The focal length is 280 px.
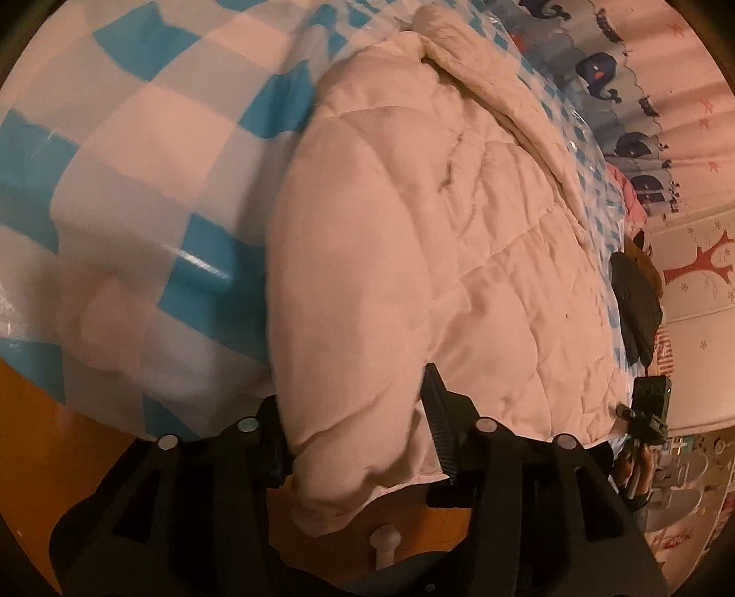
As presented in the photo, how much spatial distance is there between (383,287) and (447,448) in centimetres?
5.4

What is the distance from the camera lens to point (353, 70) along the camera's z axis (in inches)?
5.44

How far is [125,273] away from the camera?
0.085 meters

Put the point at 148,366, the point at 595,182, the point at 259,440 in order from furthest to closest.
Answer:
the point at 595,182 → the point at 148,366 → the point at 259,440

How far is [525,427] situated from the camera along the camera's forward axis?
20.1cm

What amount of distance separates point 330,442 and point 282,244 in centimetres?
6.5

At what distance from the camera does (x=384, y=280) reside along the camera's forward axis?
0.294ft

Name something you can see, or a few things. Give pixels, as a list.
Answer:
- cream quilted coat (414, 239)
- blue-checked bed cover (115, 151)

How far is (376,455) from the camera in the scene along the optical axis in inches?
3.35

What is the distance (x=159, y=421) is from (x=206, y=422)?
0.023 m

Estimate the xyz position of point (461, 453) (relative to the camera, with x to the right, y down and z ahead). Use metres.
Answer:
(0.026, 0.043, 0.067)

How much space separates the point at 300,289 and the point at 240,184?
0.222ft

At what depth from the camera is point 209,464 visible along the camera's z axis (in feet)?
0.190

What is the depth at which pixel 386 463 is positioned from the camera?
8.8cm

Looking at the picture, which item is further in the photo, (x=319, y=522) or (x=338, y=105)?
(x=338, y=105)

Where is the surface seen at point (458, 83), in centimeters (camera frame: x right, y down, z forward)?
(10.3, -23.8, 23.4)

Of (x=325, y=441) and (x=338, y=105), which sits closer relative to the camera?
(x=325, y=441)

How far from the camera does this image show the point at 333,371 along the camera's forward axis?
3.19 inches
